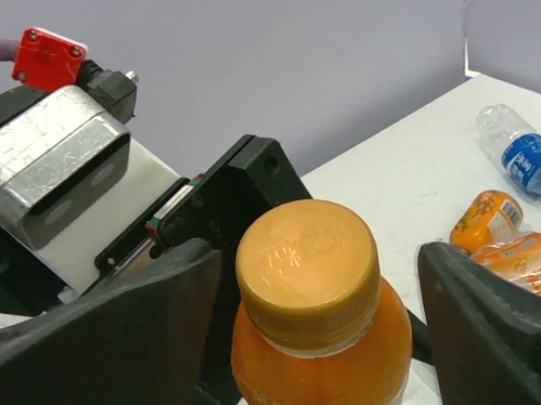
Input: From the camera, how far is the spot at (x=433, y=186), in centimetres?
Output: 68.0 cm
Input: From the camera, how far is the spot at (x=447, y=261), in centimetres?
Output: 11.6 cm
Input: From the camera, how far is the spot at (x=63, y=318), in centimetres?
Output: 8.6 cm
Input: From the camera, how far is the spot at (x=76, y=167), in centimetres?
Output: 14.4 cm
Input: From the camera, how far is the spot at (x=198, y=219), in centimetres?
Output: 19.2 cm
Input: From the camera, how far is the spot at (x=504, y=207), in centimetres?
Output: 52.7 cm
